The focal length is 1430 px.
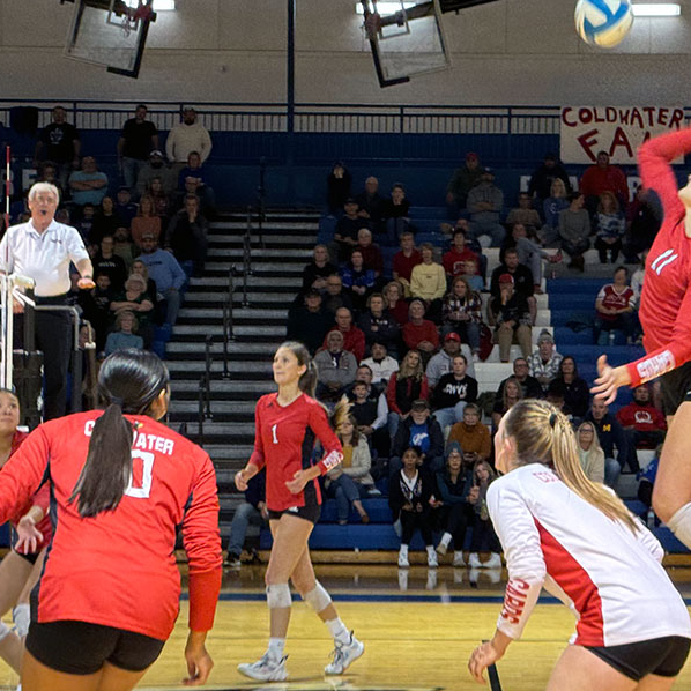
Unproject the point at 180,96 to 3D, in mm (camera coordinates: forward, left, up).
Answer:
(24475, 2760, 4171)

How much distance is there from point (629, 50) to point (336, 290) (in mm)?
8890

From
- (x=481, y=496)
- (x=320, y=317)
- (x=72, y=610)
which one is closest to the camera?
(x=72, y=610)

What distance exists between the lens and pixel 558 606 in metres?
12.6

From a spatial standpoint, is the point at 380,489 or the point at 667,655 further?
the point at 380,489

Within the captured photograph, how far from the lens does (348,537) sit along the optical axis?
1491 centimetres

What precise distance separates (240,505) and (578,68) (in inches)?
500

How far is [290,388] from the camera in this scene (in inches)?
338

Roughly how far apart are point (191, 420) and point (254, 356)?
1923 mm

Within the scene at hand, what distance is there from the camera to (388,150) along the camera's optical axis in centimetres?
2389

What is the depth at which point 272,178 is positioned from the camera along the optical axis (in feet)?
76.7

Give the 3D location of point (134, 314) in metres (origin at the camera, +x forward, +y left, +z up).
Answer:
(17.28, 2.52, 0.36)

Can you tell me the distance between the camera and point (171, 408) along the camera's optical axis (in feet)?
57.8

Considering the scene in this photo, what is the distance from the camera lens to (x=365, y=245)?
1956 cm

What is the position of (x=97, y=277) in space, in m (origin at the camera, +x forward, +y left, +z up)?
(17.82, 3.05, 0.82)

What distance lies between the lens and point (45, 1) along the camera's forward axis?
2465 centimetres

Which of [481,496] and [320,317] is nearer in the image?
[481,496]

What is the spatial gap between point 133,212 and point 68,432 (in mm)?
17272

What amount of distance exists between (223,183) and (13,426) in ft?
53.6

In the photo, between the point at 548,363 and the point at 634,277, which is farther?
the point at 634,277

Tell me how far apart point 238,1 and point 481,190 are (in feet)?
20.0

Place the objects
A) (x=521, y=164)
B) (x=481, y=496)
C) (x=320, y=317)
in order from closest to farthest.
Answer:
(x=481, y=496) < (x=320, y=317) < (x=521, y=164)

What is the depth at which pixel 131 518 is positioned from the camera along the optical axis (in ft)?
13.8
